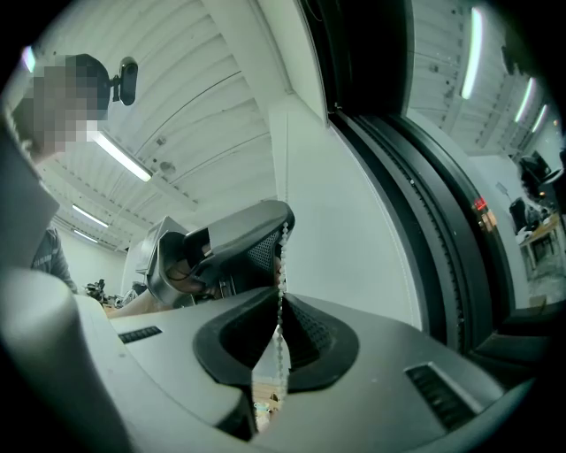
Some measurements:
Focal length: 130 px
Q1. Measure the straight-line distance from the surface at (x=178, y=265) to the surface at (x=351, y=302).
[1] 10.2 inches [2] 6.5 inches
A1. [1] 10.2 inches

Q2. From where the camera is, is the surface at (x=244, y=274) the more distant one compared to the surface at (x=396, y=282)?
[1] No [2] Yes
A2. [1] No

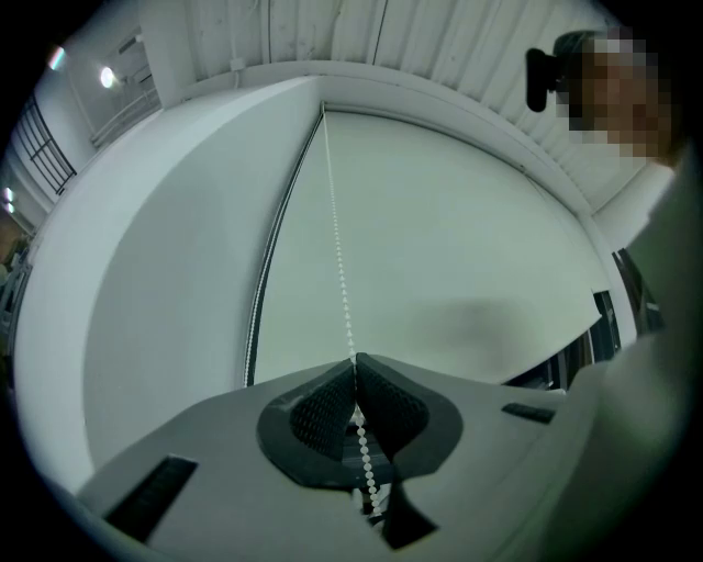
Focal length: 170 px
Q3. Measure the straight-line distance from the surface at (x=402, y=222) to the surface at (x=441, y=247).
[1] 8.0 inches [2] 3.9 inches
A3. [2] 3.9 inches

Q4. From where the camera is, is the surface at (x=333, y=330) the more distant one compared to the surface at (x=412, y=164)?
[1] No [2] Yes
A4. [1] No

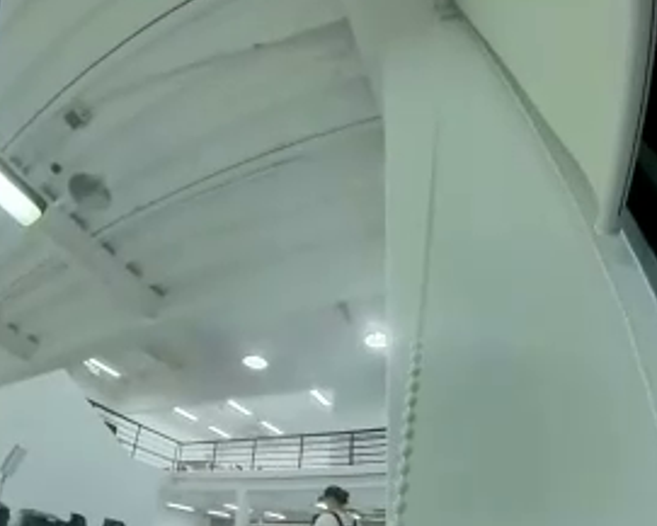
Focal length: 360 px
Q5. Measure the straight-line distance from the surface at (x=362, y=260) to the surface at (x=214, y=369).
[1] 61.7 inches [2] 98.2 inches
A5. [2] 98.2 inches

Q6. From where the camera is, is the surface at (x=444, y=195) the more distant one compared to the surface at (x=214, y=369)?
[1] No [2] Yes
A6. [1] No

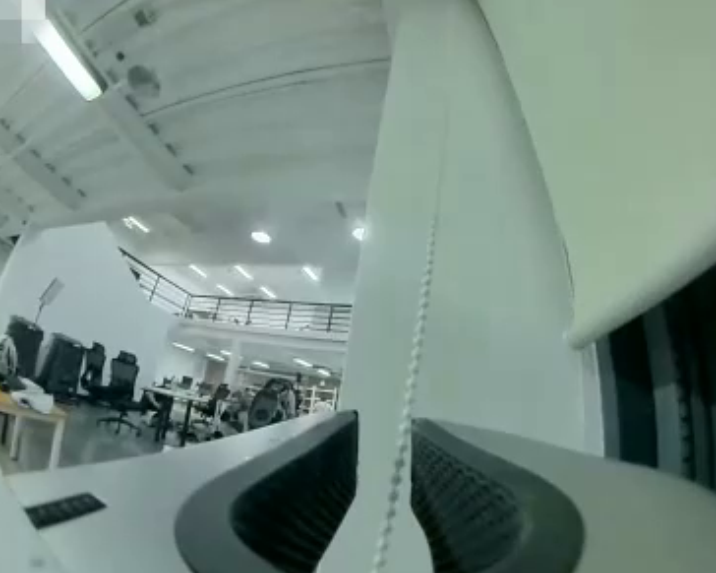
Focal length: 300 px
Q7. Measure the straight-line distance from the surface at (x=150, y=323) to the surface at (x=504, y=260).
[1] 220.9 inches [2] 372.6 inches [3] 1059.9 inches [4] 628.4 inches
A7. [1] 220.9 inches

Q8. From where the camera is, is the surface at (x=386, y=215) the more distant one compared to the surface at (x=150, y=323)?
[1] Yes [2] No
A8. [2] No

